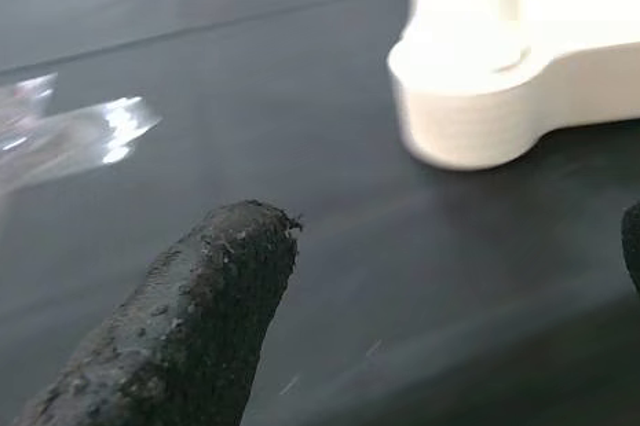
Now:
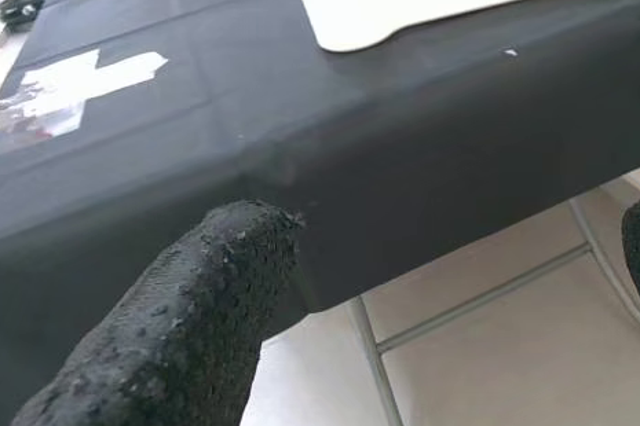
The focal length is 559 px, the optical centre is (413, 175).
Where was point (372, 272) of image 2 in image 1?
out of view
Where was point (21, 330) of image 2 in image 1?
out of view
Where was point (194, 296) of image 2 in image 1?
on the gripper
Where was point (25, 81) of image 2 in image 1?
out of view
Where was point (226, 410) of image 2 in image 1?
on the gripper
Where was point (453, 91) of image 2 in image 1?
out of view
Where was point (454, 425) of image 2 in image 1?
out of view
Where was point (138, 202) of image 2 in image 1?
out of view
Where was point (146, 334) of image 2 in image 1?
on the gripper
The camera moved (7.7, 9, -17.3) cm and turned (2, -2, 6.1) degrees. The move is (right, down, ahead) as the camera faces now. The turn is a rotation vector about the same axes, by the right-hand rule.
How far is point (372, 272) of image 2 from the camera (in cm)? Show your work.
In image 1: out of view, so can't triangulate
Depth by eye ≈ 33.3 cm
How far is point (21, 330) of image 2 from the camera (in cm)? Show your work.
In image 1: out of view, so can't triangulate
Depth by eye ≈ 26.0 cm
